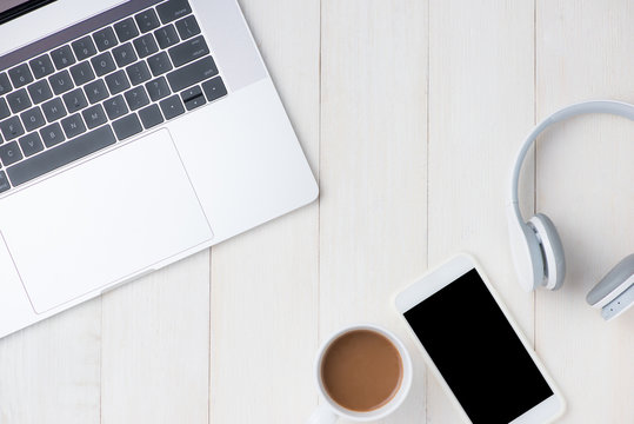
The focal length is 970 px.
> Estimate depth: the headphone ear cup near <549, 251>.
(1) 15.2 inches (2) 29.9 inches
2
> What is the distance between the camera and the spacebar key near <61, 156>?
(1) 30.8 inches (2) 18.5 inches
1
> What distance separates the brown coffee near <361, 370> from the camera?
(1) 16.1 inches (2) 4.5 inches (3) 8.5 inches (4) 30.6 inches
4
> Looking at this photo, what's the depth of the spot at <558, 65>?
(1) 21.5 inches (2) 71.2 inches (3) 32.0 inches (4) 47.8 inches
3
> Give the 3D distance separating the headphone ear cup near <549, 251> and the brown coffee near <361, 370>.
(1) 6.9 inches (2) 3.4 inches
1
